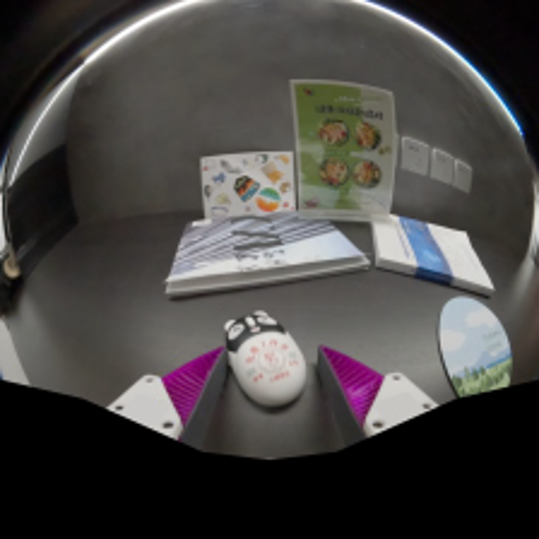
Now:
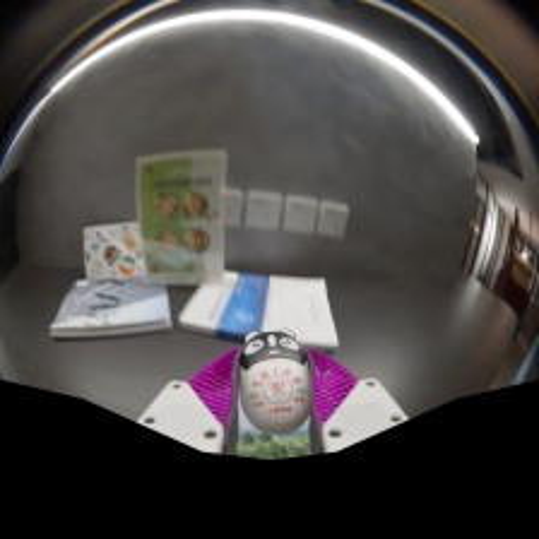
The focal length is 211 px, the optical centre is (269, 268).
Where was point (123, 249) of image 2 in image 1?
[263, 180]
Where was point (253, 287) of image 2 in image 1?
[419, 230]
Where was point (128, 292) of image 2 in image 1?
[284, 228]
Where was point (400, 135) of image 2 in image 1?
out of view
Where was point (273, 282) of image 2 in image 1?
[431, 228]
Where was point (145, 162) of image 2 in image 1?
[302, 84]
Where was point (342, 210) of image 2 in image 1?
[468, 168]
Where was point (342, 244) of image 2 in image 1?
[469, 200]
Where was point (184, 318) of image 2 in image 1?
[381, 255]
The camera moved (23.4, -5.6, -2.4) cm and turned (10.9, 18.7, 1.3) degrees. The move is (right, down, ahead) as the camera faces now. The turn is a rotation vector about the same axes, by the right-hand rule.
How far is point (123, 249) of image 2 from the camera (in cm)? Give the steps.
In image 1: (263, 180)
Lens distortion: too large to triangulate
Depth by eye ≈ 47.5 cm
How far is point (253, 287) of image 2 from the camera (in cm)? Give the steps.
In image 1: (419, 230)
Lens distortion: too large to triangulate
Depth by eye ≈ 50.6 cm
